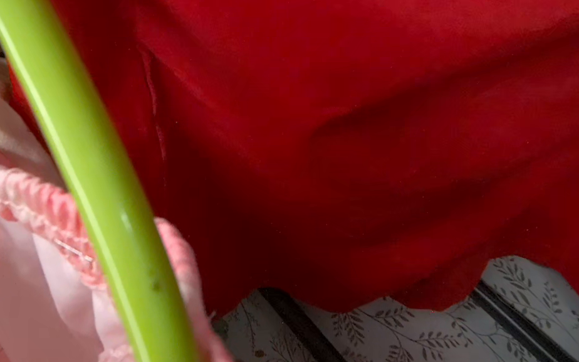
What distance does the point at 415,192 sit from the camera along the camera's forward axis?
9.30 inches

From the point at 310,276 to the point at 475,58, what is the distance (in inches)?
8.55

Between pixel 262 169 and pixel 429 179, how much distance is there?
3.23 inches

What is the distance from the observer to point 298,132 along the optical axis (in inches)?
7.74

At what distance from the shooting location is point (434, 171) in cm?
22.1

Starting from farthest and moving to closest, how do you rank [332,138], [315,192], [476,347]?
[476,347] > [315,192] > [332,138]

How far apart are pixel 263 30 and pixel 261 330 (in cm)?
29.7

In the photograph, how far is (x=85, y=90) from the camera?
0.190ft

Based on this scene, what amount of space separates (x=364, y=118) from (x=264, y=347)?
0.26 meters

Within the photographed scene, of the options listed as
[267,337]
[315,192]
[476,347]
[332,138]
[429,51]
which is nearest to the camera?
[429,51]

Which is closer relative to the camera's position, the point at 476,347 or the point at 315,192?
the point at 315,192

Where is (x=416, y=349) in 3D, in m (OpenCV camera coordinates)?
(0.110, 0.141, 0.425)

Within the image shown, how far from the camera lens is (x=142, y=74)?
191mm

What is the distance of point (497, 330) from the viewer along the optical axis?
455 millimetres

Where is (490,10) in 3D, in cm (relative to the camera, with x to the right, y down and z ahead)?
(6.5, -5.3, 15.0)

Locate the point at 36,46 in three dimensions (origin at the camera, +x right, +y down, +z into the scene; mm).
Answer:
(-38, -19, 56)

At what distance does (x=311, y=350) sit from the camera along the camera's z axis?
386mm

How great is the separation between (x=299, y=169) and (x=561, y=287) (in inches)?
15.82

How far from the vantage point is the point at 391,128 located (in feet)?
0.67

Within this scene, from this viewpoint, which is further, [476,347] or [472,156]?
[476,347]

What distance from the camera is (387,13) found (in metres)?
0.15

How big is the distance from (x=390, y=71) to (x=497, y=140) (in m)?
0.07

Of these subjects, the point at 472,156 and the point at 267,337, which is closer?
the point at 472,156
